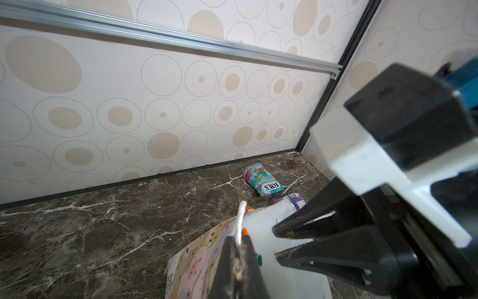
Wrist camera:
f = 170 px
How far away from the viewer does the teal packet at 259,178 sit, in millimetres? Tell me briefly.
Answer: Along the camera's viewing axis, the teal packet at 259,178 is 657 mm out.
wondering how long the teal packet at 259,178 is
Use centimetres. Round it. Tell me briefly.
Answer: The longest visible dimension of the teal packet at 259,178 is 14 cm.
